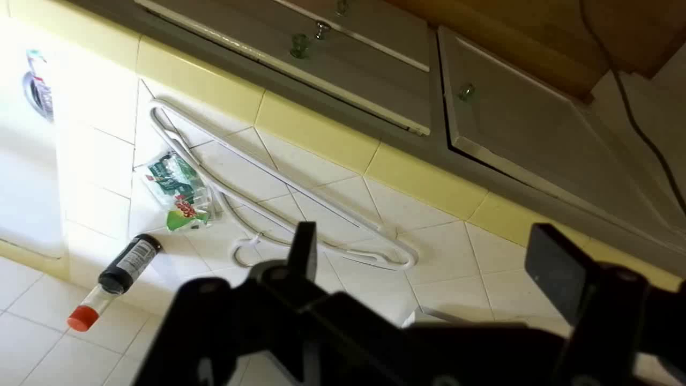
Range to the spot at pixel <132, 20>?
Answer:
47.6 cm
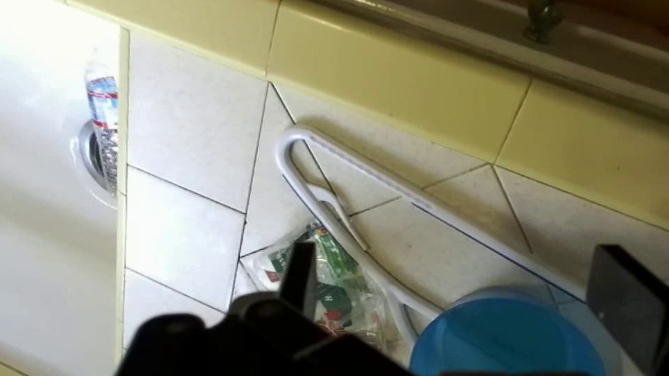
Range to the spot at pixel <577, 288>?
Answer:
31.3 cm
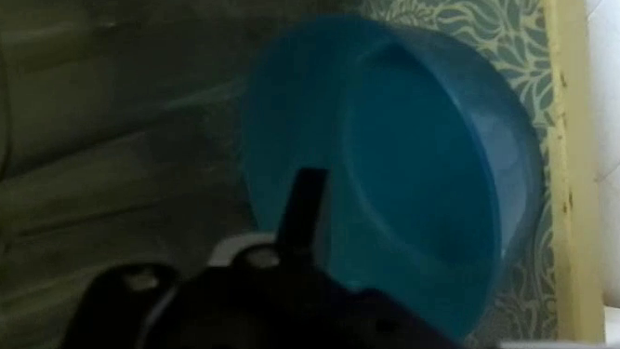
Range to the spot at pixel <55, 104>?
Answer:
23.5 cm
